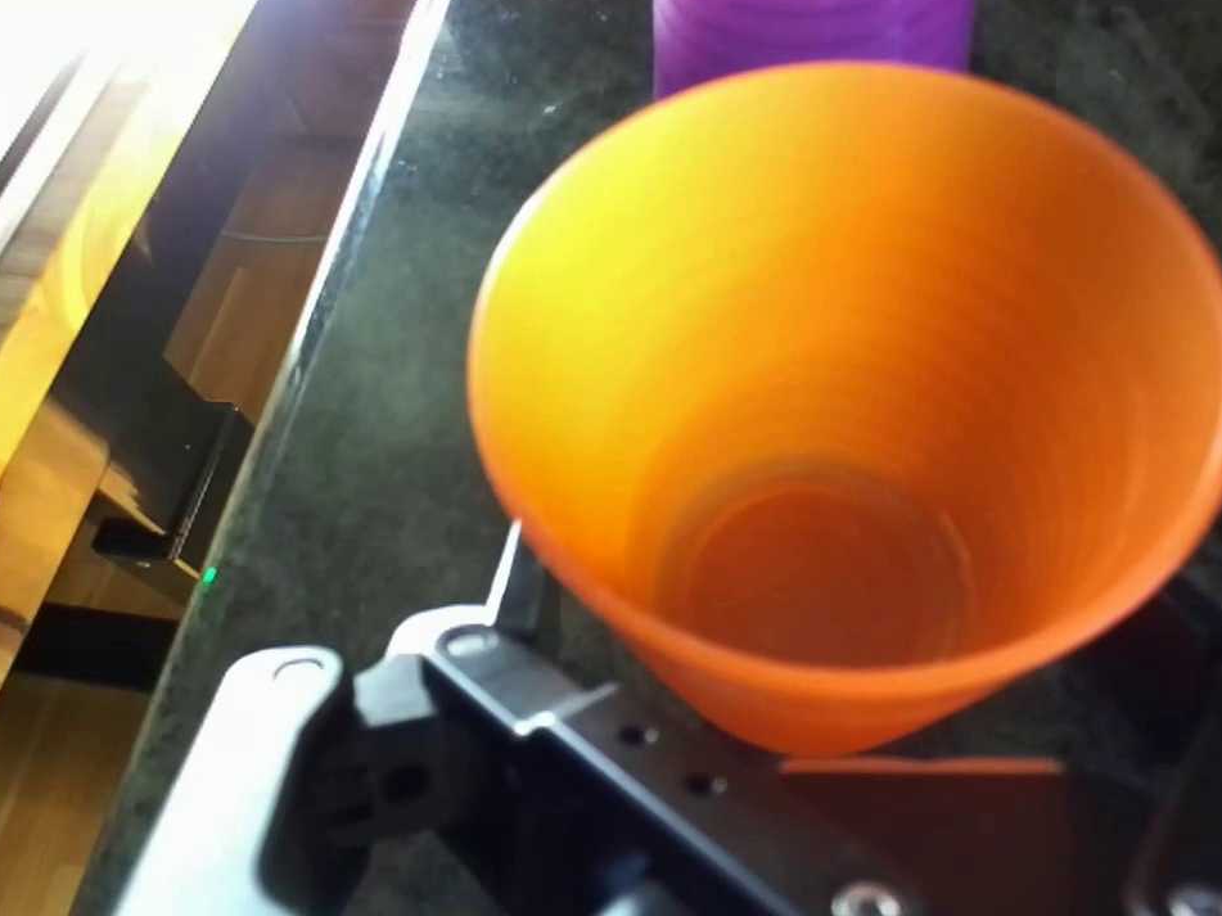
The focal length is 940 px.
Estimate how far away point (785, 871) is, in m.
0.072
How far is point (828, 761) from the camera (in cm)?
15.4
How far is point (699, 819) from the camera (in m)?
0.080
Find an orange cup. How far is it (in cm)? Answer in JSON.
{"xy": [856, 378], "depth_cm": 15.7}
